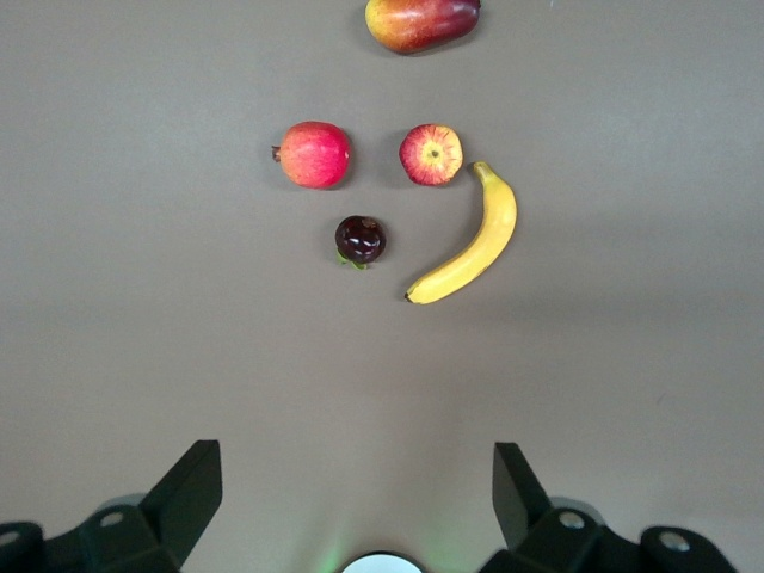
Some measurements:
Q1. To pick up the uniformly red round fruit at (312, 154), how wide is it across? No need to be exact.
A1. It measures about 3 inches.

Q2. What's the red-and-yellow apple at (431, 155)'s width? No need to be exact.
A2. Something like 3 inches.

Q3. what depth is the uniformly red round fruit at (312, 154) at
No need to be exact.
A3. It's 20 inches away.

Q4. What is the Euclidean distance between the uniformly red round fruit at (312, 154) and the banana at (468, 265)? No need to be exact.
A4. Around 9 inches, point to point.

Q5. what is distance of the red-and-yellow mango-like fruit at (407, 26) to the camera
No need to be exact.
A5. That's 19 inches.

